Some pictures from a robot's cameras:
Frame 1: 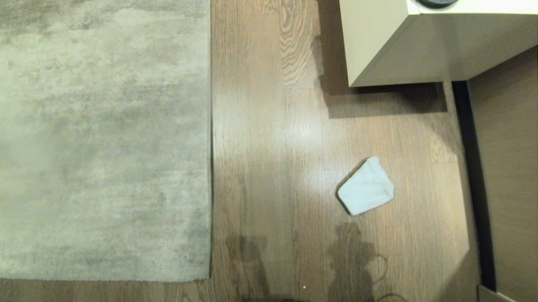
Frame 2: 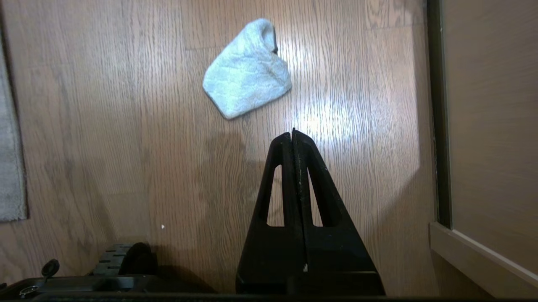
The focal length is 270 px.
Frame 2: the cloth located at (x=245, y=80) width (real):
16.4 cm
